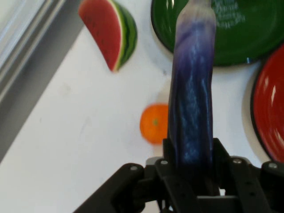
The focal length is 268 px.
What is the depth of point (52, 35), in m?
0.646
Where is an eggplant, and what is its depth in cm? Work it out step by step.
Location: (192, 89)
Endpoints: (170, 88), (210, 89)
Size in pixels = √((210 - 170)² + (89 - 88)²) = 40 px
Real size ≈ 2.5 cm
Distance = focal length · real size / size in pixels = 268 · 2.5 / 40 = 16.8 cm
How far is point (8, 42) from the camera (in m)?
0.578
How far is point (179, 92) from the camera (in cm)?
16.3
